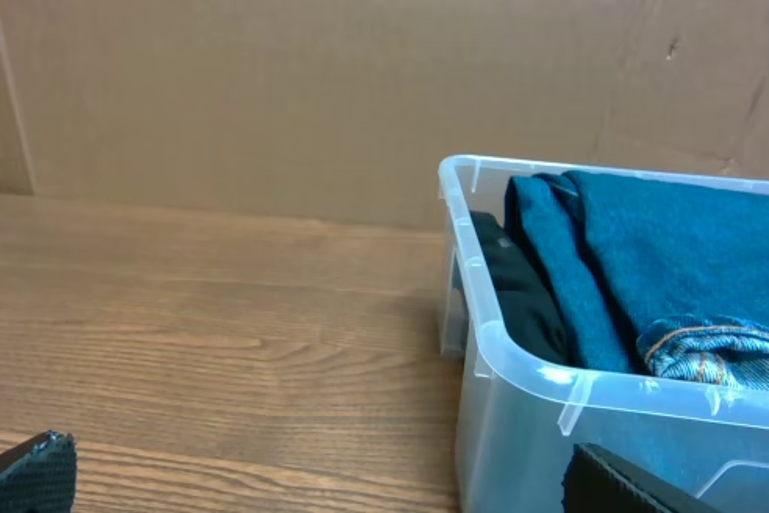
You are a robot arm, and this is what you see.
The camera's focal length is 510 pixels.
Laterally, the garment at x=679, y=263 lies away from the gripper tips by 7.7 inches right.
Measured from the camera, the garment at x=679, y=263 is 10.8 inches away.
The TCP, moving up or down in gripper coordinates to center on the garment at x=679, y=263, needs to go 1.5 inches down.
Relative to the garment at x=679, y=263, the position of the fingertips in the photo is lower.
